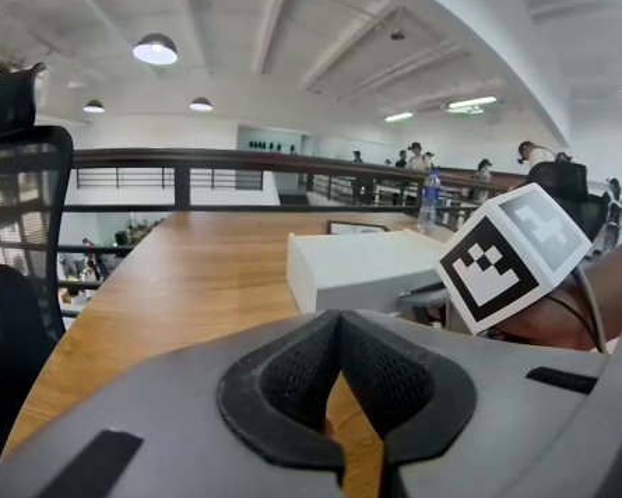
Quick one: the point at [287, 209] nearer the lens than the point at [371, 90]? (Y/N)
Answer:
Y
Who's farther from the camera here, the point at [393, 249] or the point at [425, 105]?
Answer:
point at [425, 105]
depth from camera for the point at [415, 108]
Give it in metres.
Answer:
4.41
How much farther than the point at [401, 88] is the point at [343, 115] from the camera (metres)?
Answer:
1.38
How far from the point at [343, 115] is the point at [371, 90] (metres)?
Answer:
1.20
